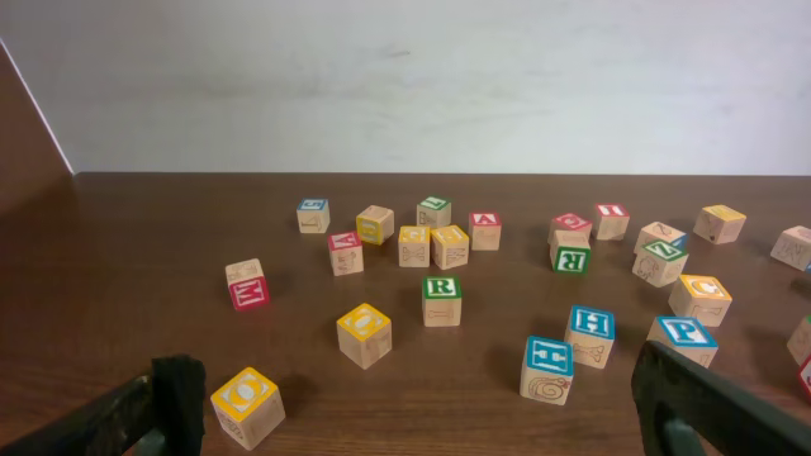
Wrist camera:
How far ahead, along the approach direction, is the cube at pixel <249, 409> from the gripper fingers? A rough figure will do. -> roughly 10 centimeters
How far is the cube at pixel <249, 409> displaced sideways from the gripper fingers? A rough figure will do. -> left 9 centimeters
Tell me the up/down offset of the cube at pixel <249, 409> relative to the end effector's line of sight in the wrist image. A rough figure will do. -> down 13 centimeters
